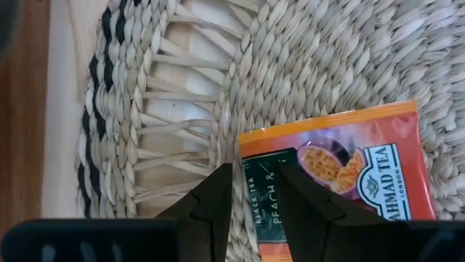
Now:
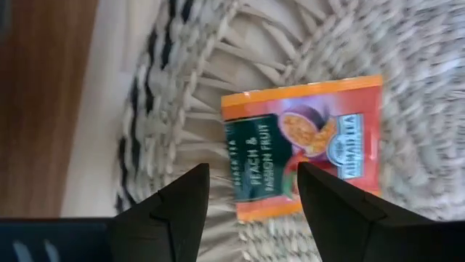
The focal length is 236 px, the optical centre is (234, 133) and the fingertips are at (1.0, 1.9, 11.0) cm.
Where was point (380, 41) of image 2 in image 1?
[322, 18]
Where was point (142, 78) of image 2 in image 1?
[90, 104]
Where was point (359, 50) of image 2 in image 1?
[302, 32]
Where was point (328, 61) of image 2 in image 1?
[272, 50]
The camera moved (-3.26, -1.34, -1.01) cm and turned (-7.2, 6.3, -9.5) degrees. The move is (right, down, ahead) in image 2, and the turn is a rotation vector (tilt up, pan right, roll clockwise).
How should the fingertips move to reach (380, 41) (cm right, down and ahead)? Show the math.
Same point in image 1: (322, 18)
Lens distortion: small
Corrected for the turn = (322, 18) rotated by (7.2, -6.3, 9.5) degrees = (319, -1)
Disparity in x = 319 − 380 = -61 px
Pixels from centre = 319 − 234 = 85 px
Depth = (focal length × move right − pixels from centre × move ahead) / disparity = (236 × (-3.26) − 85 × (-1.01)) / (-61) = (-769.36 − (-85.85)) / (-61) = -683.51 / (-61) = 11.2 cm
Right of the camera = (x − centre x) × depth / focal length = (380 − 234) × 11.2 / 236 = 6.9 cm
Down from the camera = (y − centre y) × depth / focal length = (41 − 133) × 11.2 / 236 = -4.4 cm
From the fingertips = (right, down, depth) − fingertips = (6.9, -4.4, 11.2) − (1.0, 1.9, 11.0) = (5.9, -6.3, 0.2) cm
If I closed now, would that point be between the fingertips? no
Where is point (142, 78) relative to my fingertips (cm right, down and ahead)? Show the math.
Same point in image 1: (90, 104)
Lens distortion: small
Corrected for the turn = (90, 104) rotated by (7.2, -6.3, 9.5) degrees = (57, 41)
Disparity in x = 57 − 142 = -85 px
Pixels from centre = 57 − 234 = -177 px
Depth = (focal length × move right − pixels from centre × move ahead) / disparity = (236 × (-3.26) − (-177) × (-1.01)) / (-85) = (-769.36 − 178.77) / (-85) = -948.13 / (-85) = 11.2 cm
Right of the camera = (x − centre x) × depth / focal length = (142 − 234) × 11.2 / 236 = -4.4 cm
Down from the camera = (y − centre y) × depth / focal length = (78 − 133) × 11.2 / 236 = -2.6 cm
From the fingertips = (right, down, depth) − fingertips = (-4.4, -2.6, 11.2) − (1.0, 1.9, 11.0) = (-5.4, -4.5, 0.2) cm
If I closed now, would that point be between the fingertips? no
